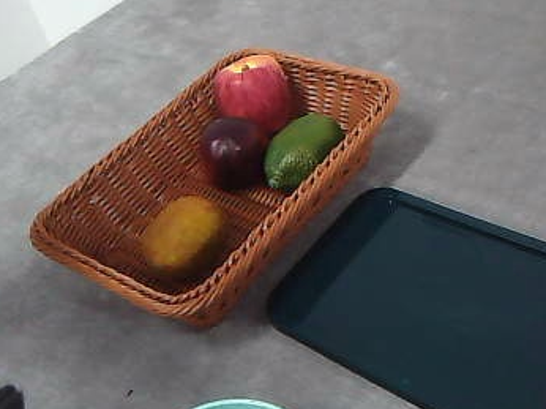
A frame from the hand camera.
The wicker basket at x=109, y=199 should sit in the middle of the final image. Trimming is not allowed, only adding canvas: which side, right or left?

Left.

From the viewpoint of someone looking back toward the camera, is the yellowish fruit left of the green fruit at x=302, y=149?

No.

With the origin at the yellowish fruit and x increasing to the right in the image, is the green fruit at x=302, y=149's x coordinate positive or negative?

Positive.

Which vertical line of a 3x3 composition grid lies closer to the plate at x=488, y=318: right or left?

Right.

When handing tools across in bottom-to-top image order, which of the yellowish fruit or the dark purple fruit at x=232, y=149 passes over last?

The dark purple fruit.

